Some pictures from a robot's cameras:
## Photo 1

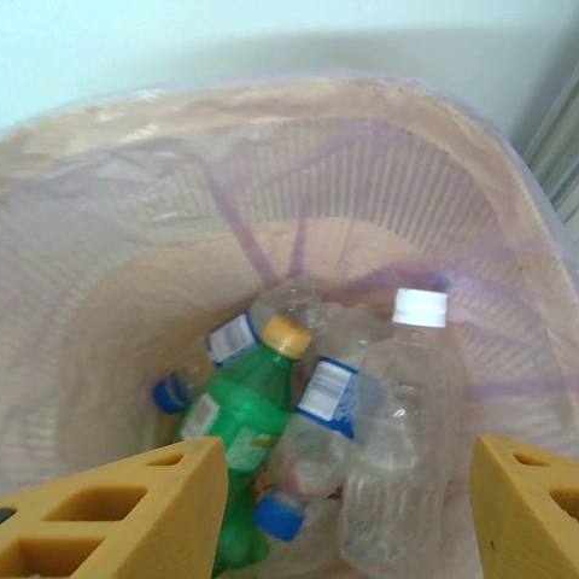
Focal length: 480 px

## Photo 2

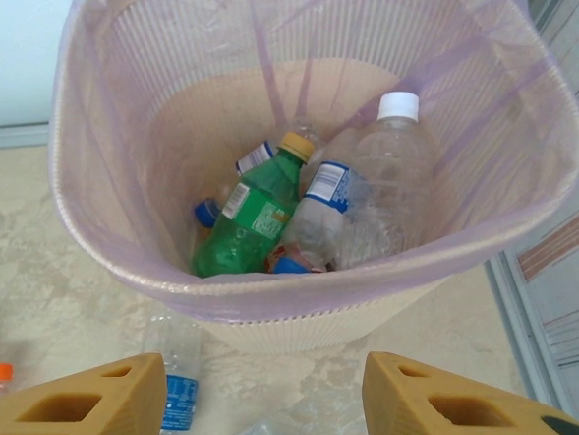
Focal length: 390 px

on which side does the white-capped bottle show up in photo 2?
left
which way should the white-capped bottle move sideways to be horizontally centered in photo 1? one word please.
left
